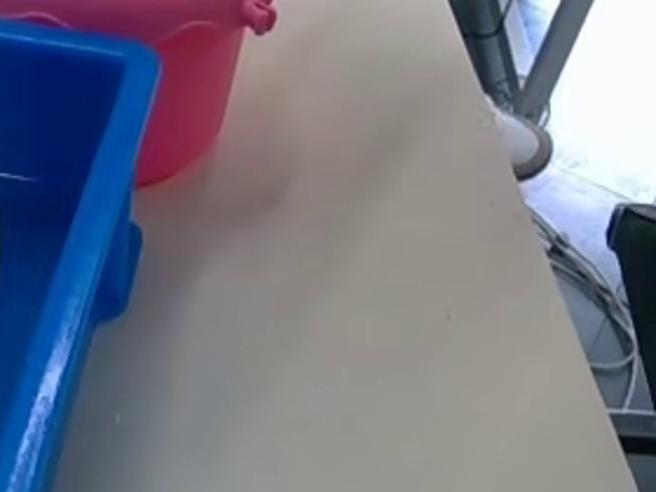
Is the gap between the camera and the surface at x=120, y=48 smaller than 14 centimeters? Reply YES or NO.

NO

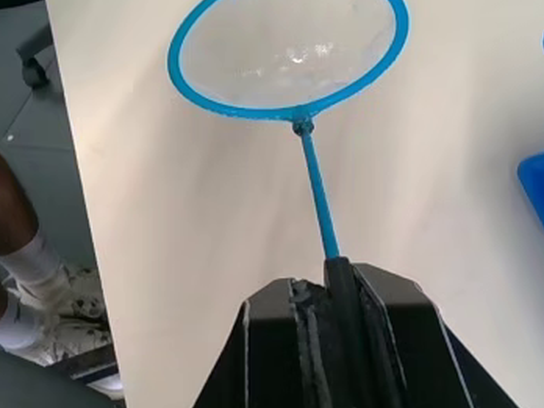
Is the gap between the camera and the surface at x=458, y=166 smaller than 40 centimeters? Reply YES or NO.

YES

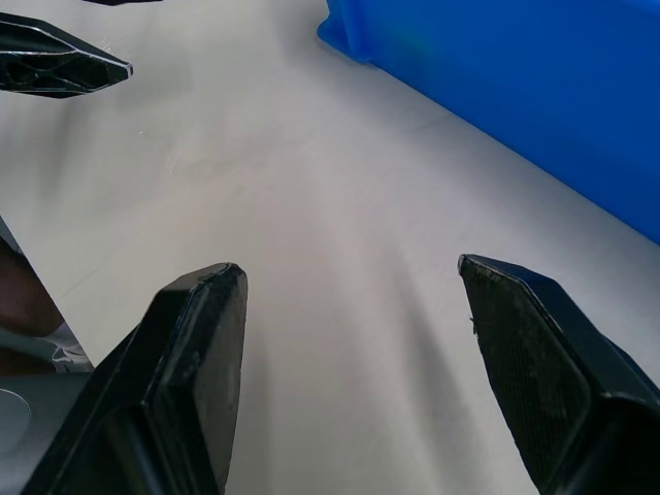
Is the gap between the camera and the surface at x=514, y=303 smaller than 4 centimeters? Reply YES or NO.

NO

